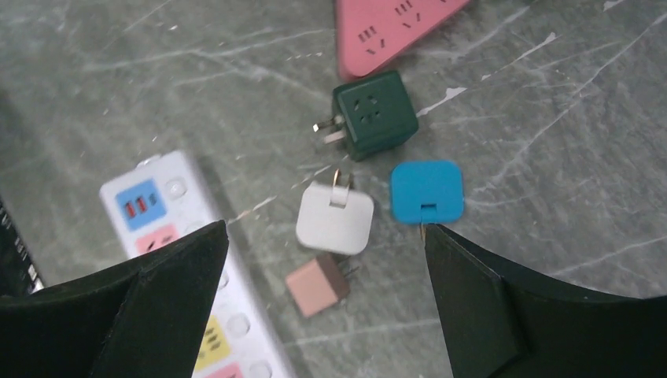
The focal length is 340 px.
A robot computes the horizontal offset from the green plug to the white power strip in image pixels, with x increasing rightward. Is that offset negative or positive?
negative

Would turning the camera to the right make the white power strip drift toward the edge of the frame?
yes

